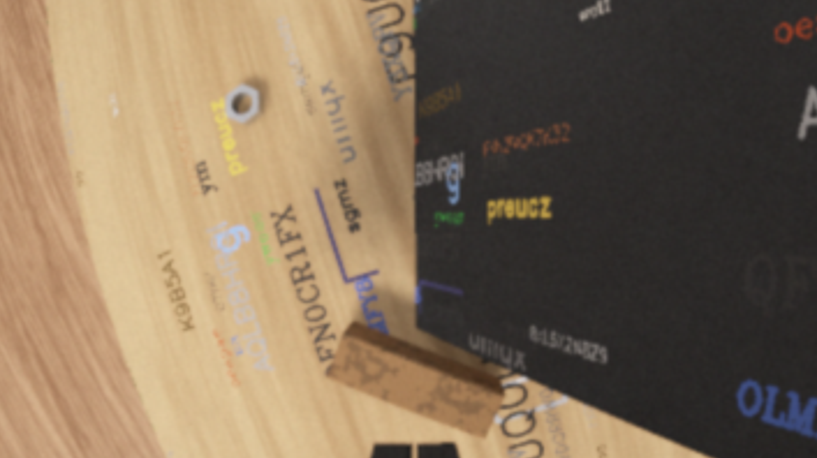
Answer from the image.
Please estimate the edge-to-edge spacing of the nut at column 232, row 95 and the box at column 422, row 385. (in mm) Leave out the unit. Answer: 81
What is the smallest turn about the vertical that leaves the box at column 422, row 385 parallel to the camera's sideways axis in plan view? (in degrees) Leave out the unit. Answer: 22
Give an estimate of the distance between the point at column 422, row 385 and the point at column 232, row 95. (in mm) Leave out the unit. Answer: 121
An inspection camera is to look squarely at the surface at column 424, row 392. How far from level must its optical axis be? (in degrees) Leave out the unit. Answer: 90
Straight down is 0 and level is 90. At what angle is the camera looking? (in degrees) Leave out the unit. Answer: 4
